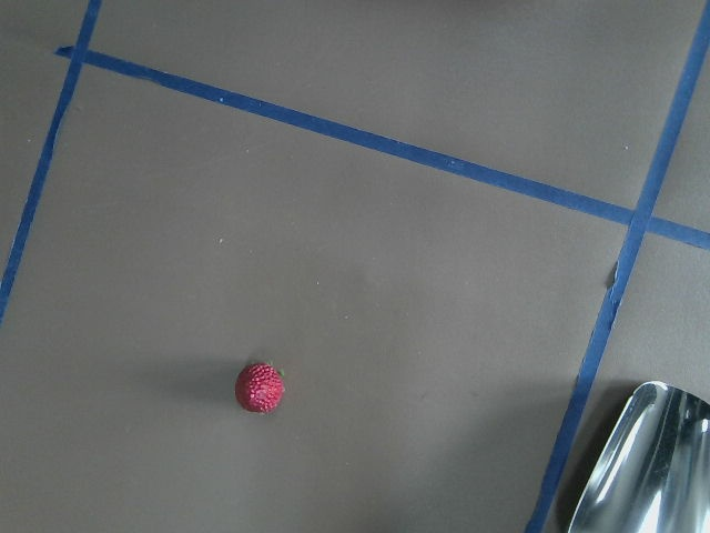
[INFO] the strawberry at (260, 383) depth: 12.7 inches
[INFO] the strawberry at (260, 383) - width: 1.2 inches
